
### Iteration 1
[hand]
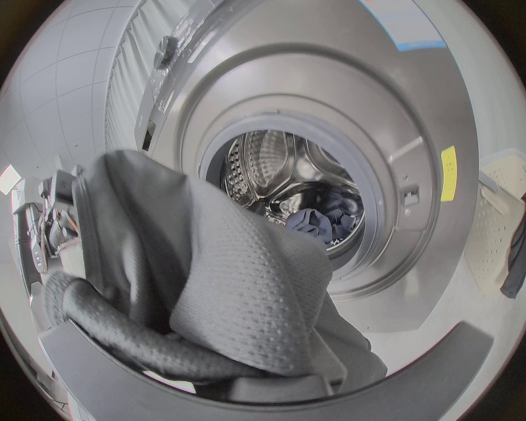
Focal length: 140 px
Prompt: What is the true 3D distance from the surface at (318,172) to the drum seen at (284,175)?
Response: roughly 11.6 cm

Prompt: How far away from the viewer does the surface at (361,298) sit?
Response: About 22.1 cm.

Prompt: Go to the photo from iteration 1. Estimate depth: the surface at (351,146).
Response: Roughly 11.8 cm from the viewpoint.


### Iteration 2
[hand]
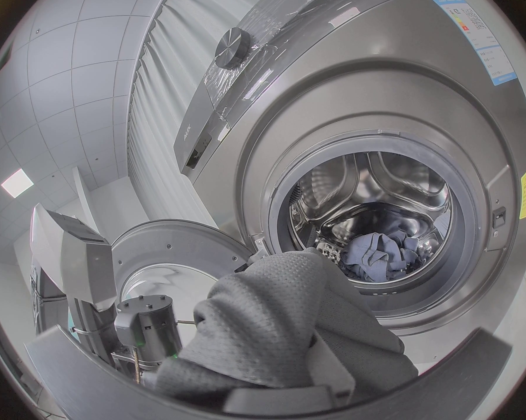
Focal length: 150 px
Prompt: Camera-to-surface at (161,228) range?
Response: I'd say 25.9 cm.

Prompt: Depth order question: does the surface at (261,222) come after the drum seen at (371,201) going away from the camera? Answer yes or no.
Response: No.

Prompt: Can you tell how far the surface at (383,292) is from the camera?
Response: It's 24.3 cm away.


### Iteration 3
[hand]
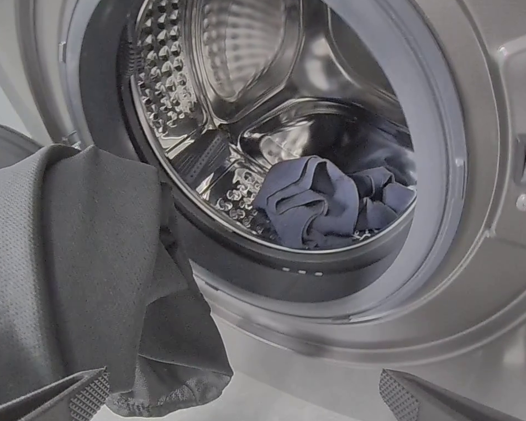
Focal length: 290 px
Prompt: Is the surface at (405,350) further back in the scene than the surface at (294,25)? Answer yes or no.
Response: No.

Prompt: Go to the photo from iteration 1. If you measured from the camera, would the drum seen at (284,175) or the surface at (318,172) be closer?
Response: Looks like the surface at (318,172).

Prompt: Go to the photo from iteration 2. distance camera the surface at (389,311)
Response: 19.2 cm.


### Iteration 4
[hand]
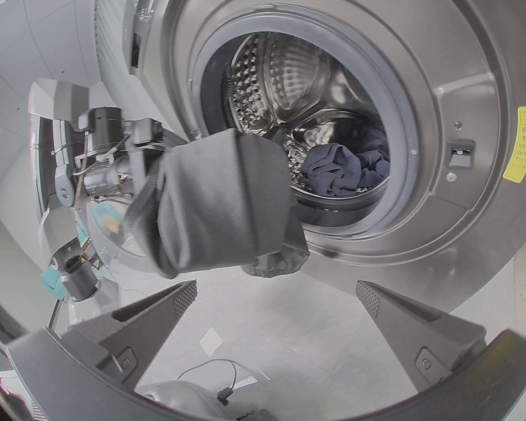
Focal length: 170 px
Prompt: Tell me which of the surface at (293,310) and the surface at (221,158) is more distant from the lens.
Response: Looks like the surface at (293,310).

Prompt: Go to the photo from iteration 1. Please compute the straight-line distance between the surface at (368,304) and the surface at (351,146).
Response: roughly 31.3 cm

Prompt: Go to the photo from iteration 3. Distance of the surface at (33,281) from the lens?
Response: Somewhere near 9.1 cm.

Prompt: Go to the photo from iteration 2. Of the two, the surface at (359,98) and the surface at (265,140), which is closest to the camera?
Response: The surface at (359,98), by the look of it.

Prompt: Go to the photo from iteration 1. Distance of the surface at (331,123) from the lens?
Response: The surface at (331,123) sits about 11.9 cm away.

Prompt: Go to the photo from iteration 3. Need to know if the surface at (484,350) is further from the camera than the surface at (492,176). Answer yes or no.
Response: Yes.

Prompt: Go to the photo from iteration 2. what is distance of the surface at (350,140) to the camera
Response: 13.4 cm, roughly.

